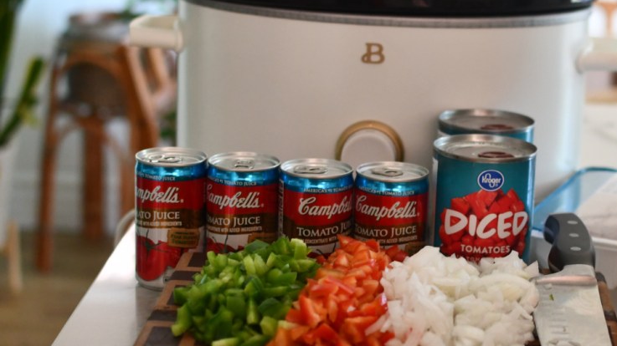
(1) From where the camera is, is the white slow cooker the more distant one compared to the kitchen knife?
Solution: yes
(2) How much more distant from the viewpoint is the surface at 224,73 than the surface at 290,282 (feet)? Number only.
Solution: 0.8
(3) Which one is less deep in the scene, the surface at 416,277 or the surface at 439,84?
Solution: surface at 416,277
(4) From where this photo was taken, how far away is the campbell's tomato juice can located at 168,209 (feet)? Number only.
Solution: 4.4
